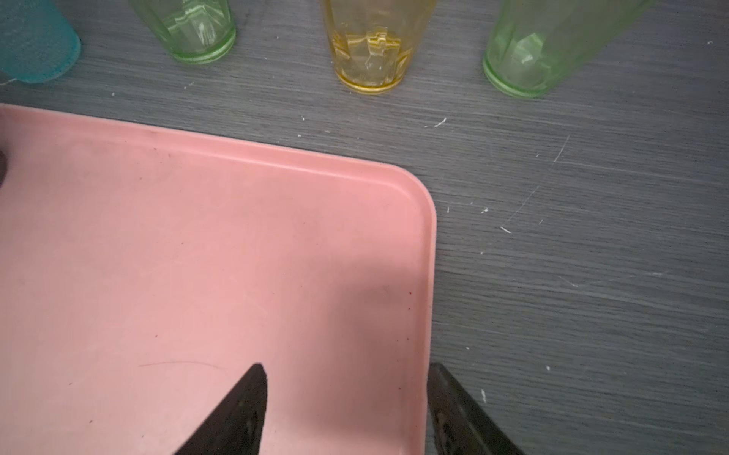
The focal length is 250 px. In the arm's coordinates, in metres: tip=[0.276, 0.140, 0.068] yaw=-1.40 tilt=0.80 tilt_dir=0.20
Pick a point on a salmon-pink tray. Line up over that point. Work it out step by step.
Salmon-pink tray: at (196, 256)
Going straight down, the gripper lands at: (351, 355)
Offset right in the picture: about -0.098 m
Offset up in the picture: about 0.054 m
Picture right, in the arm's axes = (cos(yaw), sin(yaw)) = (cos(-1.40), sin(-1.40)) = (0.170, -0.985)
Picture up, in the arm's axes = (-sin(yaw), cos(yaw)) = (0.985, 0.170)
Move = offset right * picture right + offset up * picture up = -0.098 * (0.170, -0.985) + 0.054 * (0.985, 0.170) = (0.037, 0.106) m
Target = tip + move = (0.276, 0.140) + (0.037, 0.106) = (0.313, 0.246) m
Distance to move = sqrt(0.037^2 + 0.106^2) = 0.112 m
Lined up before moving (within 0.02 m)? 0.112 >= 0.02, so no
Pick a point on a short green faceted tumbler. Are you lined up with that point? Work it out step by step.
Short green faceted tumbler: at (548, 35)
Going straight down, the gripper lands at: (351, 355)
Offset right in the picture: about 0.126 m
Offset up in the picture: about 0.174 m
Picture right, in the arm's axes = (cos(yaw), sin(yaw)) = (cos(-1.40), sin(-1.40)) = (0.170, -0.985)
Picture up, in the arm's axes = (-sin(yaw), cos(yaw)) = (0.985, 0.170)
Move = offset right * picture right + offset up * picture up = 0.126 * (0.170, -0.985) + 0.174 * (0.985, 0.170) = (0.193, -0.095) m
Target = tip + move = (0.276, 0.140) + (0.193, -0.095) = (0.469, 0.045) m
Distance to move = sqrt(0.193^2 + (-0.095)^2) = 0.215 m
Lined up (within 0.02 m)? 0.215 >= 0.02, so no
